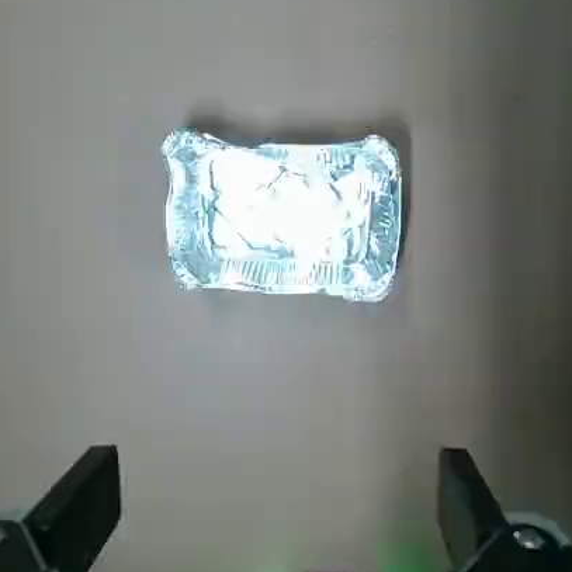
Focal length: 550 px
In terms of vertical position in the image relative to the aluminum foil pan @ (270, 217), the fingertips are further down.
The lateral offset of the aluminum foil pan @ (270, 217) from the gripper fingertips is 4.1 cm left.
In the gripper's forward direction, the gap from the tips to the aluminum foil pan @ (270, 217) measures 41.3 cm.
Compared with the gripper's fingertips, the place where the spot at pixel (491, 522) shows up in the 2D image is lower.
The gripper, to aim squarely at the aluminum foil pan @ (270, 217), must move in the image up.
